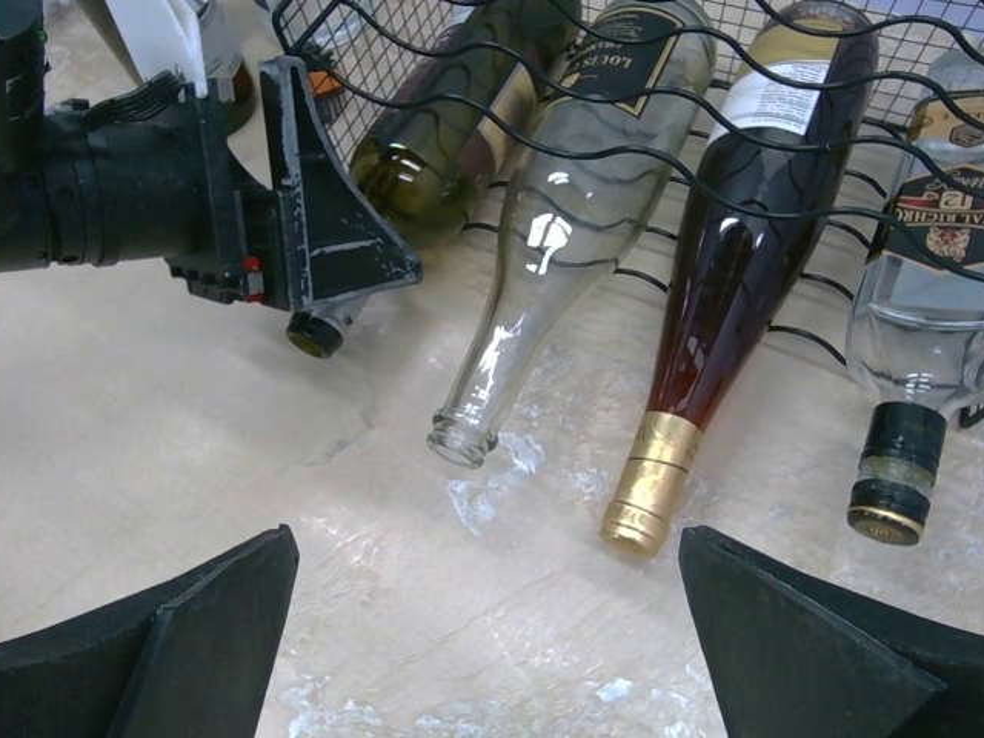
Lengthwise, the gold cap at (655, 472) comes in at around 6.4 cm.
